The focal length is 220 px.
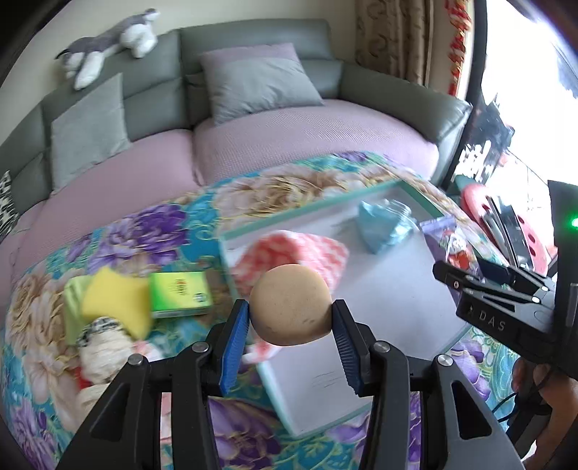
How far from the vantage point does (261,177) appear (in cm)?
38.5

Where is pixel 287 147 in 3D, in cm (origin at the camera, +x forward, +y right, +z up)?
(47.4, -0.2, 23.4)

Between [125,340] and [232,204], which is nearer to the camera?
[125,340]

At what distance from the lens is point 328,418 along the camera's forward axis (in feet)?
0.506

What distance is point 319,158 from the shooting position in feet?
1.433

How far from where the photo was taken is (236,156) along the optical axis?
465 millimetres

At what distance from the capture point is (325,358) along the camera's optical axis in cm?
19.0

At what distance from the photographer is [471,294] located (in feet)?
0.337

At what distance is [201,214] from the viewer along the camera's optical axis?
32.3cm

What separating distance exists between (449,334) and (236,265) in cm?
25.0

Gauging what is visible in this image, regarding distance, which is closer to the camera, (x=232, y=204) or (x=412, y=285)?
(x=412, y=285)

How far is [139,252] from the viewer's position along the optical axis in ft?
0.916

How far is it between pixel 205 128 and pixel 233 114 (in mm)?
128

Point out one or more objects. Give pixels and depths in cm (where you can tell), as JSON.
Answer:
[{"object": "tray", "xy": [393, 310], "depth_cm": 21.2}, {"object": "light blue bag", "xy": [382, 225], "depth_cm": 23.4}, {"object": "green box", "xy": [178, 294], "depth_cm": 20.1}, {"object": "tan sponge ball", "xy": [291, 305], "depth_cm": 11.6}, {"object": "cream plush", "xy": [102, 349]}, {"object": "yellow sponge", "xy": [115, 297], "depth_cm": 18.8}]

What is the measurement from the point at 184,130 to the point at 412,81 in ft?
3.598

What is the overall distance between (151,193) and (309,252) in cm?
37.4

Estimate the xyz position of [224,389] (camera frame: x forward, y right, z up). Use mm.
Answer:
(67, -23, -51)

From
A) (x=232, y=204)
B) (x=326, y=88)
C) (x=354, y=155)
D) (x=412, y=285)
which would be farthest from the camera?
(x=326, y=88)
